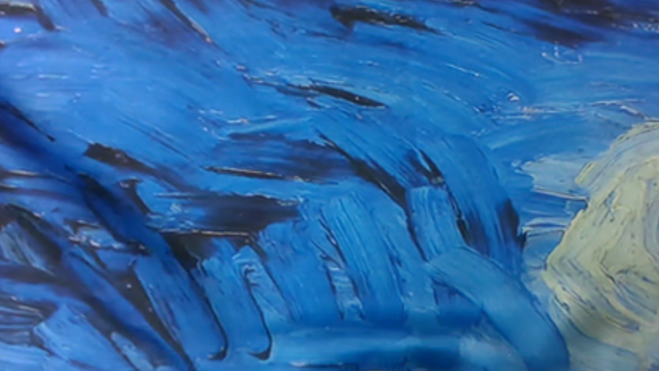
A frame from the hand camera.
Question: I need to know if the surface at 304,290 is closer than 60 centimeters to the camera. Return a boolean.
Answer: true

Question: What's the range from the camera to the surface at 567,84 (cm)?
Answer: 41 centimeters

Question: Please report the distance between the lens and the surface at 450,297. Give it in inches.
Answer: 16 inches

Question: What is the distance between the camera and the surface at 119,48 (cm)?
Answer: 42 centimeters

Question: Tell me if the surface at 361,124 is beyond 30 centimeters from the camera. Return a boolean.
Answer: true

